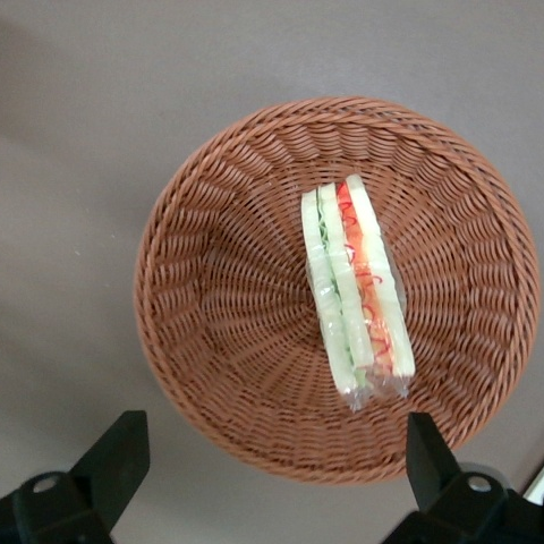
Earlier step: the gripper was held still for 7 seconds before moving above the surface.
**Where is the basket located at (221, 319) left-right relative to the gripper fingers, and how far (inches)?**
2.5 inches left

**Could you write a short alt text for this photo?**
A robot gripper's view of a wrapped sandwich lying in a round basket on a grey surface.

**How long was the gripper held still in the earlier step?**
It was held still for 7 seconds.

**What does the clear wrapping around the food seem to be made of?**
Thin transparent plastic

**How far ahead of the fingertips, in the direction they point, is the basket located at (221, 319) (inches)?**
about 8.1 inches

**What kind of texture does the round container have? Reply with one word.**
Woven

